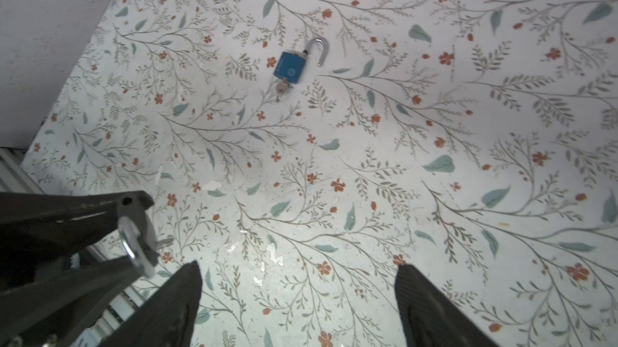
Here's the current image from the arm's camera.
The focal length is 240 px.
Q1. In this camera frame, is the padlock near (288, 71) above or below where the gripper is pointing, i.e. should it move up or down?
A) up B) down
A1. A

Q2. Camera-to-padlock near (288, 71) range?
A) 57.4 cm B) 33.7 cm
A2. B

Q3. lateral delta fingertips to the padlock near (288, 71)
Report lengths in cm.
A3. 1.1 cm to the left.

